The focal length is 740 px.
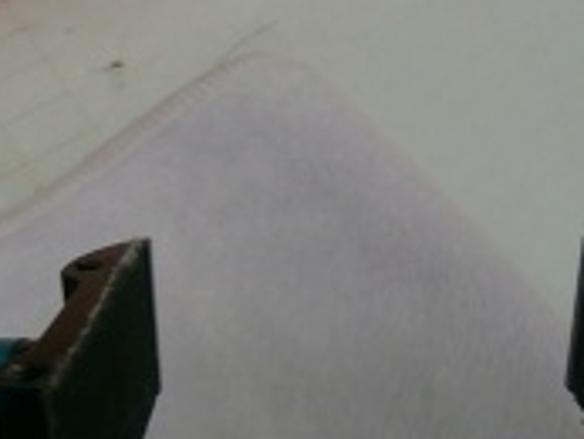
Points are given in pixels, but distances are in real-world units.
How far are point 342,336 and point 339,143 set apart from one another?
0.198 feet

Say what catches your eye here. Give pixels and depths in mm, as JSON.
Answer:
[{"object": "towel", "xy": [302, 197], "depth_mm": 202}]

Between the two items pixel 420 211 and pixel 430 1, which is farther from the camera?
pixel 430 1

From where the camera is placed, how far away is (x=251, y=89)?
22.6 centimetres

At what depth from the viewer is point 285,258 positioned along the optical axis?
19.1 cm

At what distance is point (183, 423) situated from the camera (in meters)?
0.17

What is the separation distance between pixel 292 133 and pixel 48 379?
0.15 metres

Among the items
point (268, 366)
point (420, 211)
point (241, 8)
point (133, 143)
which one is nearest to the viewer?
point (268, 366)

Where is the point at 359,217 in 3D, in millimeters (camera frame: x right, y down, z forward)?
(18, 0, 196)

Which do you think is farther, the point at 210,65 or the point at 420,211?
the point at 210,65

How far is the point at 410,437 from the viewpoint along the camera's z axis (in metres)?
0.16

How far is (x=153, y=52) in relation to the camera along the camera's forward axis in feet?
0.79

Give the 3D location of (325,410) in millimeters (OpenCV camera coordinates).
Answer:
(8, 44, 167)

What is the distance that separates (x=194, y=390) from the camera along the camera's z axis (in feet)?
0.57

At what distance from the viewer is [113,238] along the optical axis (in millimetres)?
200

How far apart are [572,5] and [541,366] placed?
12.4 centimetres

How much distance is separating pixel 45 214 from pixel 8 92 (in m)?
0.05

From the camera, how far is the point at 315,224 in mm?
196
